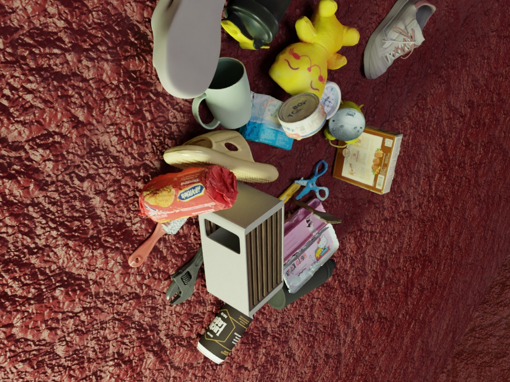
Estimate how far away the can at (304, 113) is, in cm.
94.0
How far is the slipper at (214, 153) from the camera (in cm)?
92.0
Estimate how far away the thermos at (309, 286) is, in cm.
124.6
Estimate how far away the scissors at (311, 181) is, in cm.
118.5
